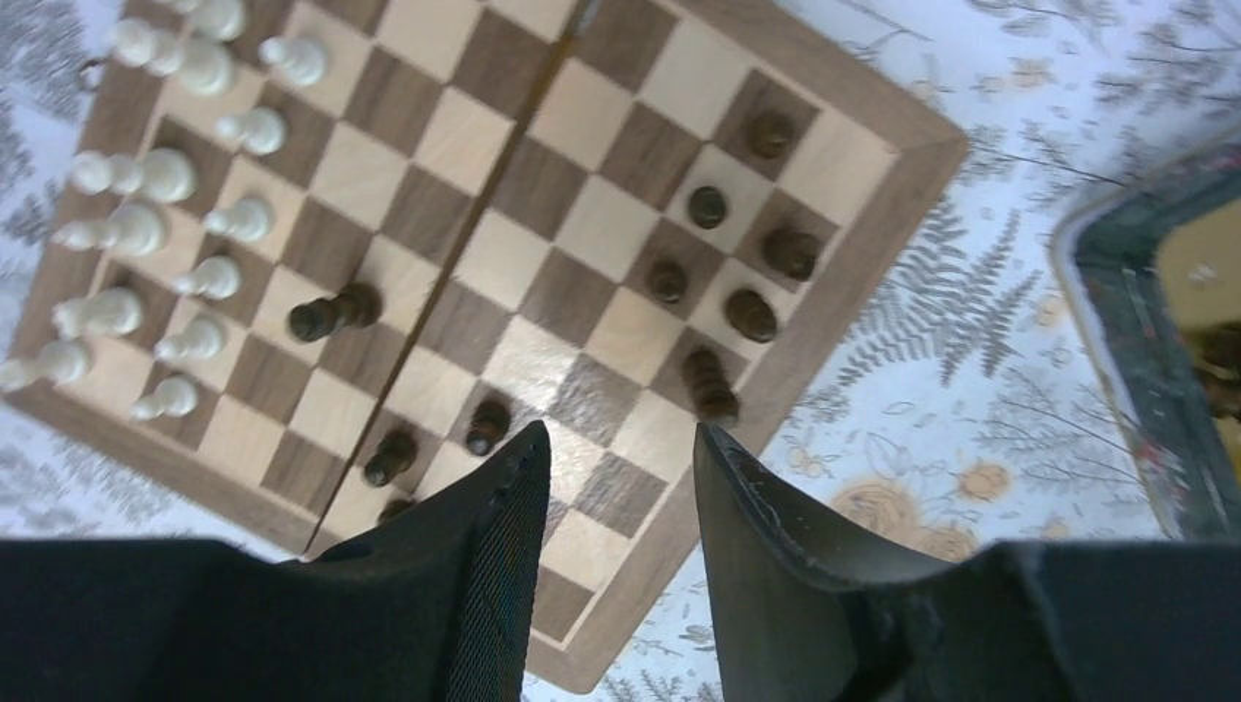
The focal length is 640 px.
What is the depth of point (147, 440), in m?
0.27
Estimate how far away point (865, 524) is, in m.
0.29
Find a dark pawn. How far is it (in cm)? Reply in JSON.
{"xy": [325, 315], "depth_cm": 20.8}
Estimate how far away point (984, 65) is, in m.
0.25
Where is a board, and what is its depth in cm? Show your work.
Position in the image: (514, 127)
Endpoints: (140, 72), (786, 412)
Span in pixels = √((786 - 140)² + (412 - 72)²) = 730 px
Actual span ≈ 27.6 cm
Depth = focal length × actual span / span in pixels = 640 × 27.6 / 730 = 24.2 cm
